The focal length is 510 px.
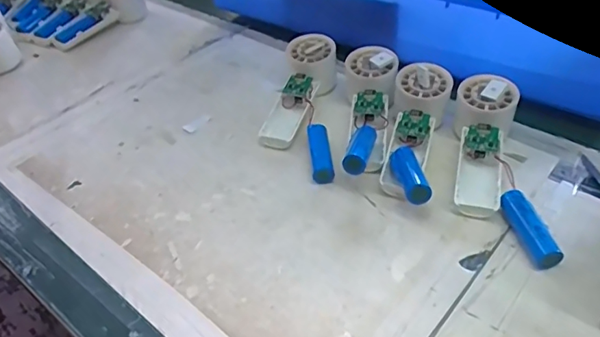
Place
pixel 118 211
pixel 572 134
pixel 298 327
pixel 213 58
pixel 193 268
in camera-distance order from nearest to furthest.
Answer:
pixel 298 327 → pixel 193 268 → pixel 118 211 → pixel 572 134 → pixel 213 58

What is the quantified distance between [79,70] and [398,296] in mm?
527

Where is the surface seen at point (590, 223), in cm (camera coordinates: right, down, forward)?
(24.9, 4.7, 43.7)

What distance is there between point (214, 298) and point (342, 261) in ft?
0.353

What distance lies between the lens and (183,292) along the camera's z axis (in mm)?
412

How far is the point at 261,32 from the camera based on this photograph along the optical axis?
0.741 m

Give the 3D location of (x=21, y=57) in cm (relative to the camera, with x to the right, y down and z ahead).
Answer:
(-38.4, -15.3, 70.1)

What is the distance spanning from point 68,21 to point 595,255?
28.79 inches

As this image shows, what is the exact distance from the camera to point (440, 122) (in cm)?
55.6

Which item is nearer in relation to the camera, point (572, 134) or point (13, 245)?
point (13, 245)

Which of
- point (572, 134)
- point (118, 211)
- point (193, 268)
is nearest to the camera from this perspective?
point (193, 268)

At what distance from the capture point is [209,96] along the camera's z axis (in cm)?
61.4

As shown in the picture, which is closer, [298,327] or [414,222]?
[298,327]

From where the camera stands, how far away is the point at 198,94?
615mm

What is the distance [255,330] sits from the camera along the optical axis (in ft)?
1.240

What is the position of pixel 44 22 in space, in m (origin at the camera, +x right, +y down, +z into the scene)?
(-0.377, -0.215, 0.752)

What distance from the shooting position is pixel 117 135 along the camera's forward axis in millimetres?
566

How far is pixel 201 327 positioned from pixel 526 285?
0.827 feet

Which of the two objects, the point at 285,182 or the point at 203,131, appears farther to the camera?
the point at 203,131

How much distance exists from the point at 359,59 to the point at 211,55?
0.222m

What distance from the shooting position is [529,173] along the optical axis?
488 millimetres

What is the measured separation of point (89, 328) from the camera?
15.27 inches

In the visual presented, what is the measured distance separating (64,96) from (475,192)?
0.499m
